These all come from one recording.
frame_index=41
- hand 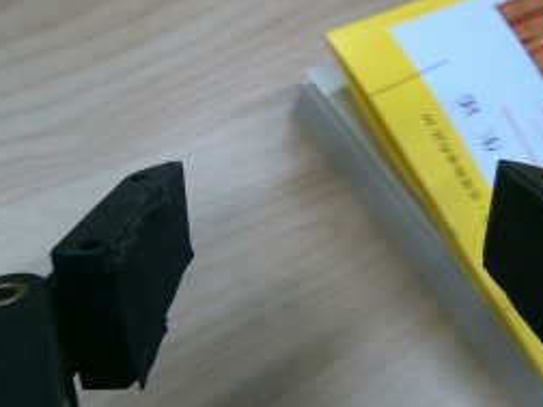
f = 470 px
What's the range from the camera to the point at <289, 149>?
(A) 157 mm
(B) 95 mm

(A) 157 mm

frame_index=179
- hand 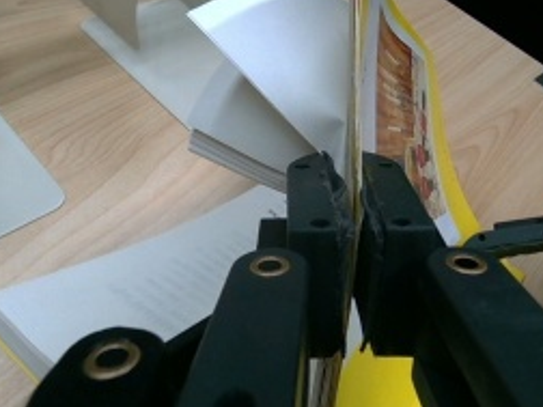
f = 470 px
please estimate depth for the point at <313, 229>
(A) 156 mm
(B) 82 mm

(B) 82 mm

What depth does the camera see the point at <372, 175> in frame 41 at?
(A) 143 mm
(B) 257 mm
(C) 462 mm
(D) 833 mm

(A) 143 mm

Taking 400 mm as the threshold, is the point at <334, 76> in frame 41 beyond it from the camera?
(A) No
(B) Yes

(A) No

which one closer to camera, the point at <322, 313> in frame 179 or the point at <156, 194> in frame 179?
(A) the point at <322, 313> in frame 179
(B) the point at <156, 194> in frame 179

(A) the point at <322, 313> in frame 179

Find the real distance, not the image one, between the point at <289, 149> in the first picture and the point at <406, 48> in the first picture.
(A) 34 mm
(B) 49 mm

(B) 49 mm

